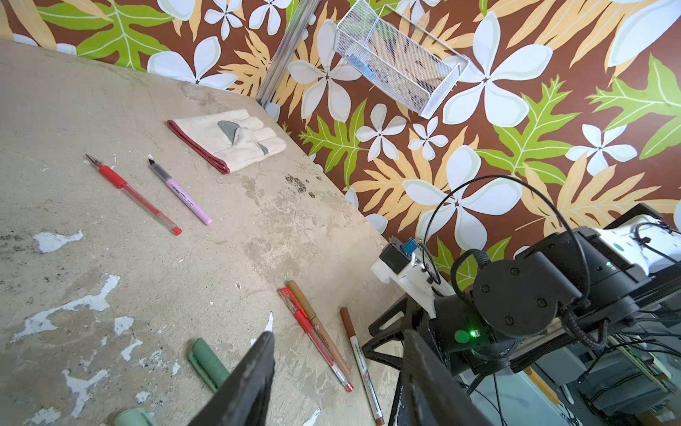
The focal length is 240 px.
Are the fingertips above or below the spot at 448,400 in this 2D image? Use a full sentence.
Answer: In the 2D image, the fingertips are above the spot at 448,400.
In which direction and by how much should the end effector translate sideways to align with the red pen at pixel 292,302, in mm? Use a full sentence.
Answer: The side offset from the fingertips to the red pen at pixel 292,302 works out to 61 millimeters left.
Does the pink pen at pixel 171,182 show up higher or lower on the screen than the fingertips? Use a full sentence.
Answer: In the frame, the pink pen at pixel 171,182 appears higher than the fingertips.
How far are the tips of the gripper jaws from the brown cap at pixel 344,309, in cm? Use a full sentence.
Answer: The straight-line distance between the gripper tips and the brown cap at pixel 344,309 is 29.9 centimeters.
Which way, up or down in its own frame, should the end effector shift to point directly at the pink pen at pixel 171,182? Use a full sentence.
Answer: To aim directly at the pink pen at pixel 171,182, the end effector must shift, in its own frame, down.
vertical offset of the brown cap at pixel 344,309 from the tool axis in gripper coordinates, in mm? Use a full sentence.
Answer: The up/down offset of the brown cap at pixel 344,309 from the tool axis, in the gripper's own frame, is 212 millimeters down.
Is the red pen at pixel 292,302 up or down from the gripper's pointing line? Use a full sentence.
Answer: In the end effector's frame, the vertical direction toward the red pen at pixel 292,302 is down.
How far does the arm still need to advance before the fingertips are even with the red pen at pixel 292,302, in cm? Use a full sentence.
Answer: The red pen at pixel 292,302 lies ahead of the gripper tips, along the gripper axis, by 17.7 centimeters.
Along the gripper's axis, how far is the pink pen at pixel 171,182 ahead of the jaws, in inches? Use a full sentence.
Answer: The approach-axis offset between the TCP and the pink pen at pixel 171,182 is 9.9 inches.
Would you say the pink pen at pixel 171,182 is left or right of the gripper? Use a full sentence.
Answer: The lateral correction needed for the pink pen at pixel 171,182 is to the left.
